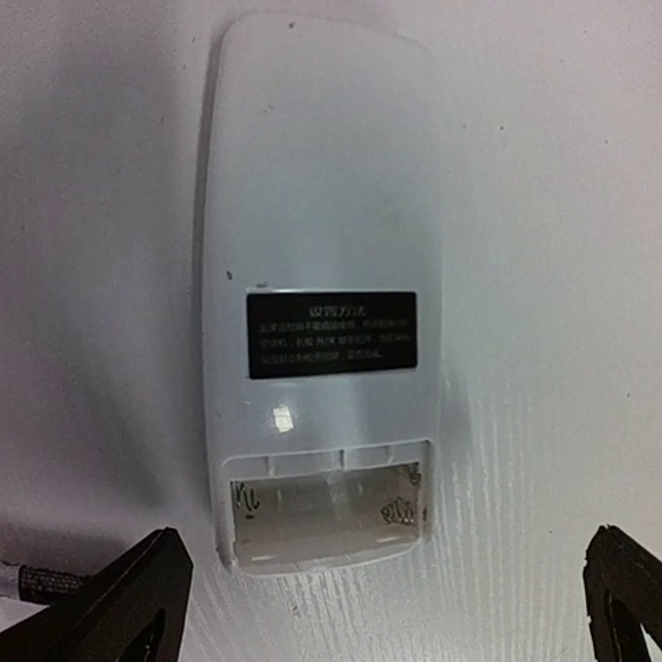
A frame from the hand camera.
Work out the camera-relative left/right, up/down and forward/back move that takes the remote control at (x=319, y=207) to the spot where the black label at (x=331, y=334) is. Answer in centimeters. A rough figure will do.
Right 0 cm, then down 3 cm, then forward 0 cm.
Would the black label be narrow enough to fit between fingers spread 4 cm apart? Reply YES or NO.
YES.
